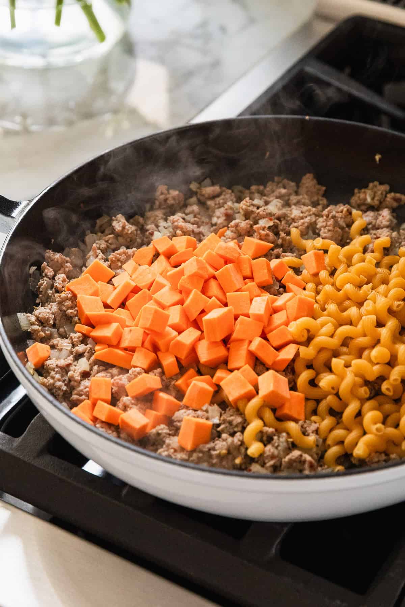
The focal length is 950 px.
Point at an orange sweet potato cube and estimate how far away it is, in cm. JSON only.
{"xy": [273, 388], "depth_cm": 54.1}
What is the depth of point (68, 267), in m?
0.63
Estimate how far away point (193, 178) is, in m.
0.71
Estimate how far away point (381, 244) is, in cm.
63.7
